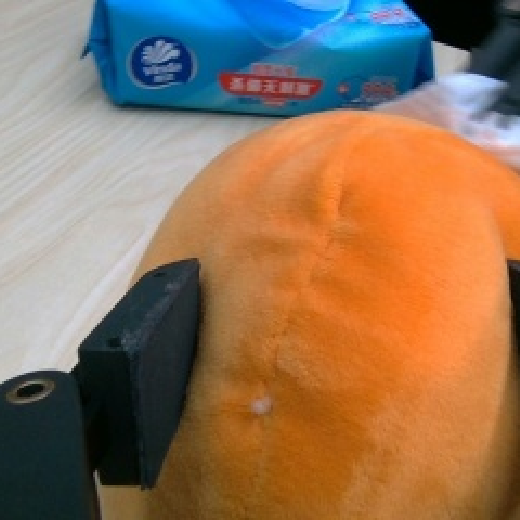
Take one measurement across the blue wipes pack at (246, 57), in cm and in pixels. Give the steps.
True size ≈ 19.6 cm
Edge pixels: (94, 57), (432, 57)
Size in the image = 432 − 94 = 338 px
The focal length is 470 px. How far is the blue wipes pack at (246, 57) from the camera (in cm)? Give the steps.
Depth = focal length × true size ÷ size in the image = 470 × 19.6 ÷ 338 = 27.3 cm
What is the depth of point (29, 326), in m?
0.174
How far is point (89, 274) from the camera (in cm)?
19.4
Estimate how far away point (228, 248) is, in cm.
8.8
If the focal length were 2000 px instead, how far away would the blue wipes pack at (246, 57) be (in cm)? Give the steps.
Depth = focal length × true size ÷ size in the image = 2000 × 19.6 ÷ 338 = 116.0 cm
